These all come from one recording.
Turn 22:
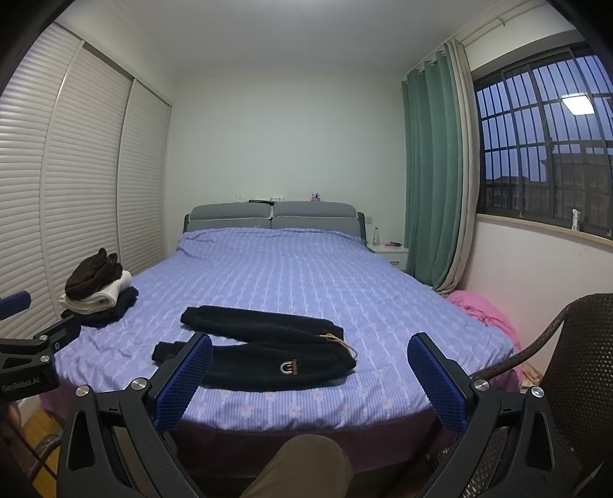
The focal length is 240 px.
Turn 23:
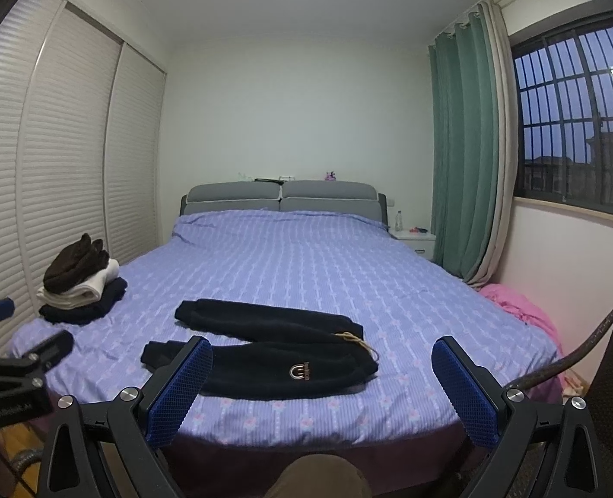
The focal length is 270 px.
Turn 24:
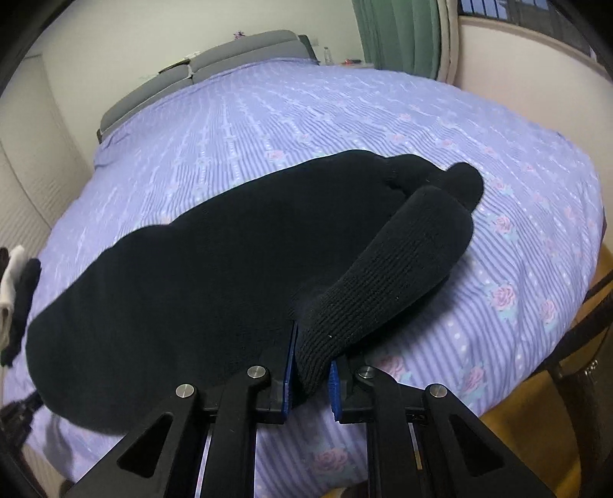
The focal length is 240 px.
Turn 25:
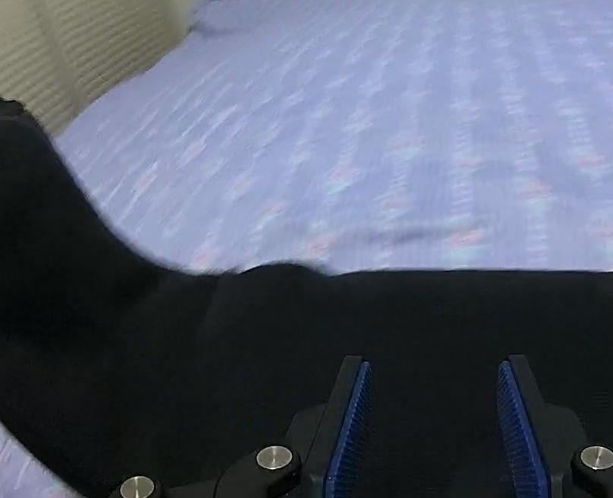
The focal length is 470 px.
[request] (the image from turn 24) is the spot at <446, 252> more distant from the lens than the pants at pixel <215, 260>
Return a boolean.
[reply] false
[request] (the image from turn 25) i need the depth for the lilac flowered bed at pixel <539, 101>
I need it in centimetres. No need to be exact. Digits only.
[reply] 37
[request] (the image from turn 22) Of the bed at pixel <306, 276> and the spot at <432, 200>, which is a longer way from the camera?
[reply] spot at <432, 200>
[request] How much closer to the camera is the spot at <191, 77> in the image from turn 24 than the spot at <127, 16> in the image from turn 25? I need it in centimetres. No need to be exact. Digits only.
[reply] 79
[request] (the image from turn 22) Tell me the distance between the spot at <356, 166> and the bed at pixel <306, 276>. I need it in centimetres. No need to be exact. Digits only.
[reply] 182
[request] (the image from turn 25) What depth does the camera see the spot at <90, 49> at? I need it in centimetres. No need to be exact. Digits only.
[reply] 177
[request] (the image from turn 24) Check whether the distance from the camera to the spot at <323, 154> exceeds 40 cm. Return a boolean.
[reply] false
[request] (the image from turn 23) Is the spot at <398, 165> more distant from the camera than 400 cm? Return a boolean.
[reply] false
